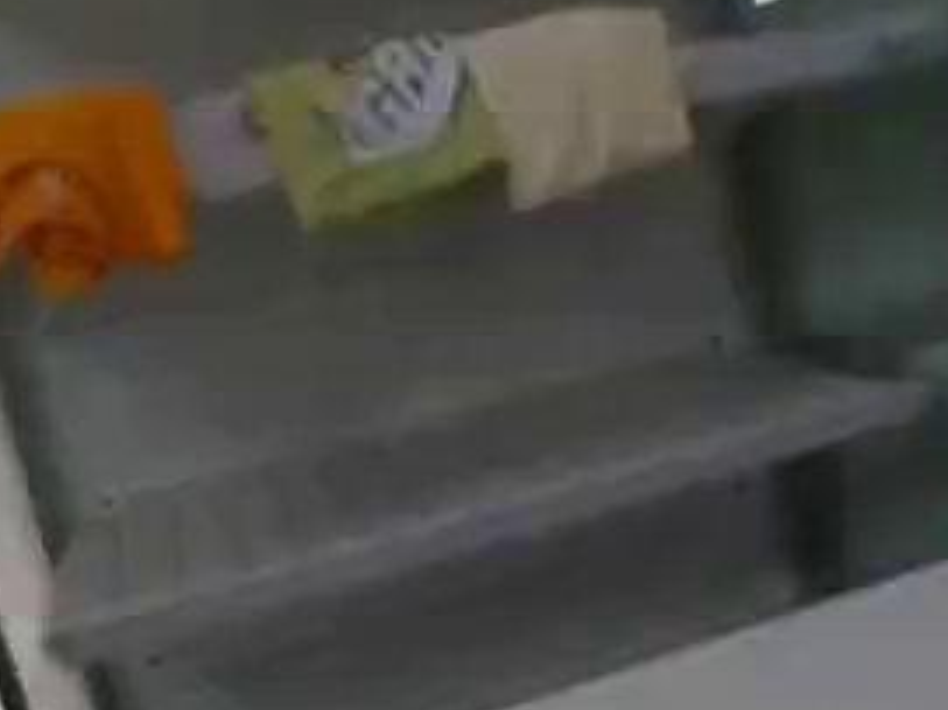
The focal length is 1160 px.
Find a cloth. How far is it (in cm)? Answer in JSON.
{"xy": [61, 169], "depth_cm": 91.6}
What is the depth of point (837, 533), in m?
1.502
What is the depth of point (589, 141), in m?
1.053
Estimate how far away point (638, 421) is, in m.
1.288
